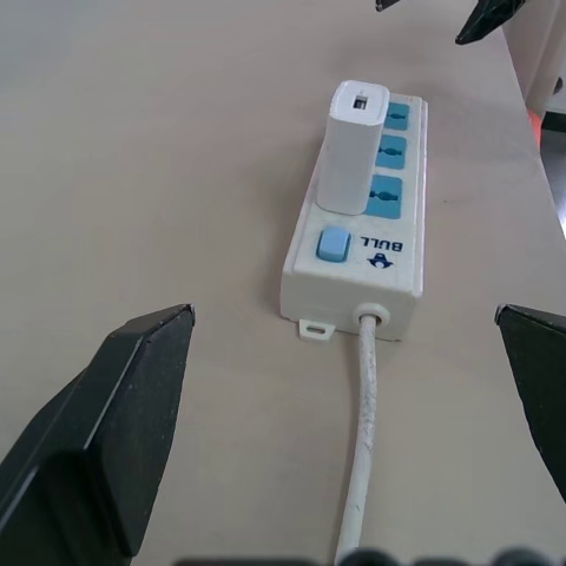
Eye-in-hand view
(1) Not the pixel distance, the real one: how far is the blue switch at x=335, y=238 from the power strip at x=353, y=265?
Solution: 15 millimeters
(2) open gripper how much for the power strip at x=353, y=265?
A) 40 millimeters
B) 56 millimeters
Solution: B
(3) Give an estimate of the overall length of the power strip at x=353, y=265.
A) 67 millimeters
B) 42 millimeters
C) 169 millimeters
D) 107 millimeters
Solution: D
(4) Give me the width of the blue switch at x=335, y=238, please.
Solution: 13 millimeters
